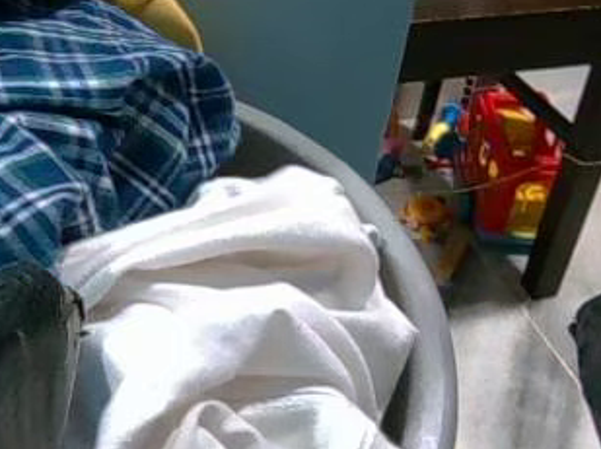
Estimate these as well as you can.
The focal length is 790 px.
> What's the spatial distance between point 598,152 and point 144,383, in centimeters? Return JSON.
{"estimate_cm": 87.8}
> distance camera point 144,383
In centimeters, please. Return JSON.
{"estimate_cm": 15.1}
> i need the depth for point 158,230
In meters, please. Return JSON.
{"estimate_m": 0.182}
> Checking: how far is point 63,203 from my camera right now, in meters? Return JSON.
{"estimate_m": 0.168}
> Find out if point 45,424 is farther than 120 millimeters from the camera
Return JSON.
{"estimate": false}
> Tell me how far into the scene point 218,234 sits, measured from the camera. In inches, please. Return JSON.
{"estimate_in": 7.3}
